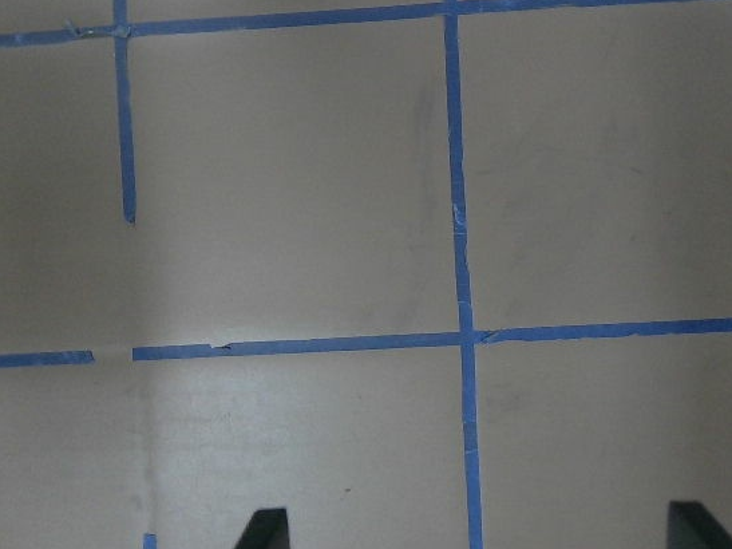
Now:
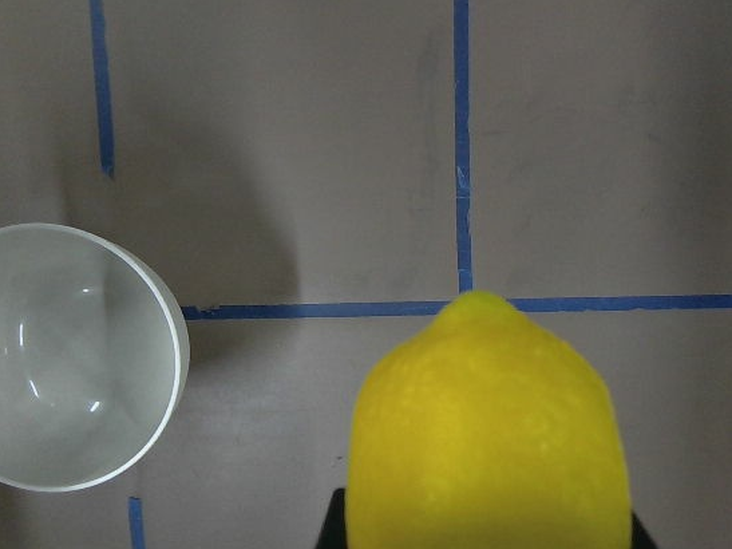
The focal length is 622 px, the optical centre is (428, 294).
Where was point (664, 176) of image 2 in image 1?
[651, 207]
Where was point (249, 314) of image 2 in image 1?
[260, 349]
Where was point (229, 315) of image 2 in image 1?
[241, 351]
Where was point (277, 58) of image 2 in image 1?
[285, 112]
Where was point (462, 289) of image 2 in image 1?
[462, 321]
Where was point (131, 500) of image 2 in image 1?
[146, 536]
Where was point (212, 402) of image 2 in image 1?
[224, 436]
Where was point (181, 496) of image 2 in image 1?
[194, 531]
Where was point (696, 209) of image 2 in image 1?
[684, 237]
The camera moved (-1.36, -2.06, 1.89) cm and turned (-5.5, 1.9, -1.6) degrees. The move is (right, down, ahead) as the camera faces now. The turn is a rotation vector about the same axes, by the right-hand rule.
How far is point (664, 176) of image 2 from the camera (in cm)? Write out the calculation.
In image 1: (651, 207)
Lens distortion: small
Corrected for the turn = (651, 207) rotated by (5.5, -1.9, 1.6) degrees = (635, 153)
Shift in x = 635 - 664 = -29 px
Pixels from centre = 635 - 428 = 207 px
Depth = (focal length · move right - pixels from centre · move ahead) / shift = (622 · (-1.36) - 207 · 1.89) / (-29) = (-845.92 - 391.23) / (-29) = -1237.15 / (-29) = 42.7 cm
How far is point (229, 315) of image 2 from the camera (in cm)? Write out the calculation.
In image 1: (241, 351)
Lens distortion: small
Corrected for the turn = (241, 351) rotated by (5.5, -1.9, 1.6) degrees = (218, 286)
Shift in y = 286 - 315 = -29 px
Pixels from centre = 286 - 294 = -8 px
Depth = (focal length · move down - pixels from centre · move ahead) / shift = (622 · (-2.06) - (-8) · 1.89) / (-29) = (-1281.32 - (-15.12)) / (-29) = -1266.2 / (-29) = 43.7 cm
